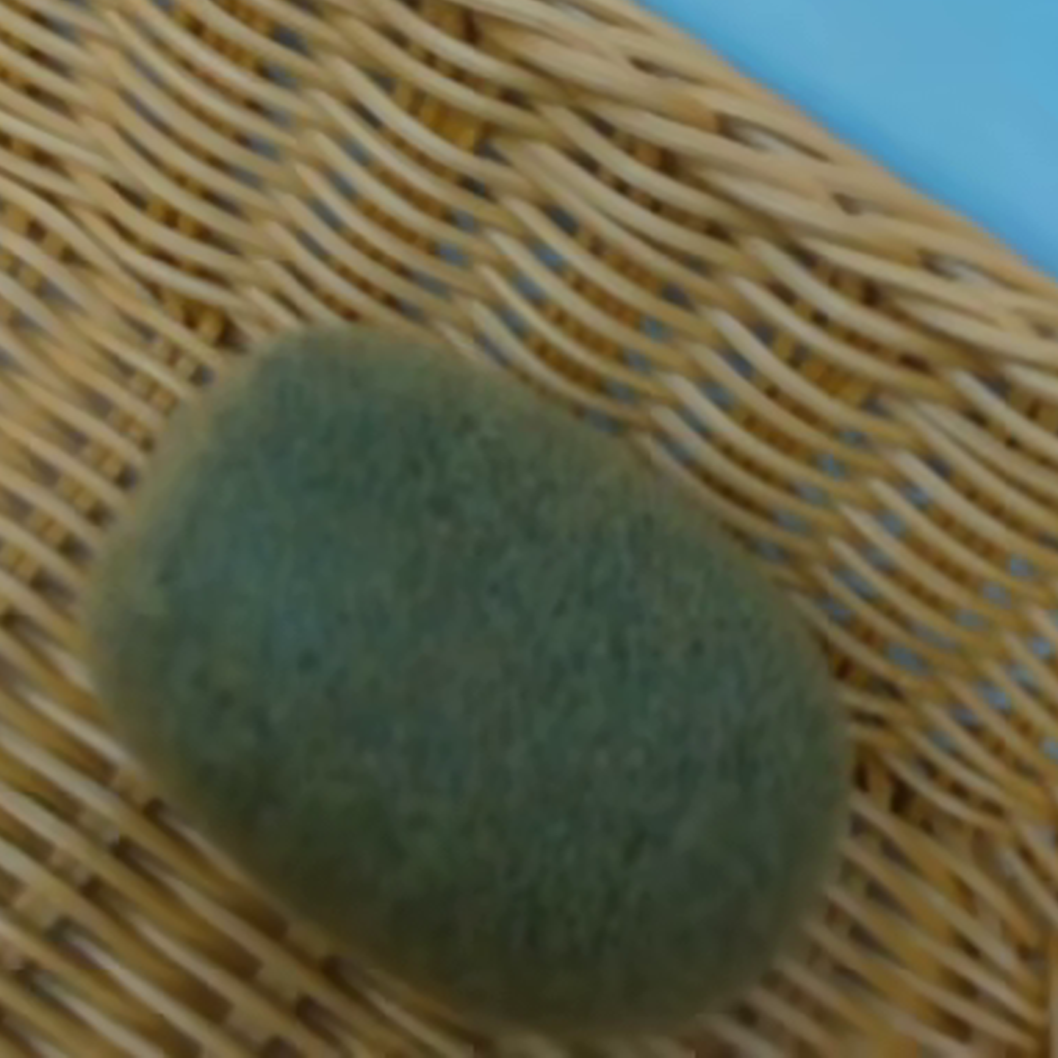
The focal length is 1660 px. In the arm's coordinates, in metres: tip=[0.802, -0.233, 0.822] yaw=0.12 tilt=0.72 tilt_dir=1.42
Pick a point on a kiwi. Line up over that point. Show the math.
Kiwi: pixel (474, 671)
Spot straight below the gripper: (451, 851)
Error right in the picture: about 0.002 m
Error up in the picture: about 0.015 m
Picture right, in the arm's axes = (cos(yaw), sin(yaw)) = (cos(0.12), sin(0.12)) = (0.993, 0.120)
Picture up, in the arm's axes = (-sin(yaw), cos(yaw)) = (-0.120, 0.993)
Move = error right * picture right + error up * picture up = 0.002 * (0.993, 0.120) + 0.015 * (-0.120, 0.993) = (0.000, 0.015) m
Target = tip + move = (0.802, -0.233) + (0.000, 0.015) = (0.802, -0.218) m
Length of the move = sqrt(0.000^2 + 0.015^2) = 0.015 m
Lined up to begin with (within 0.02 m)? 0.015 < 0.02, so yes
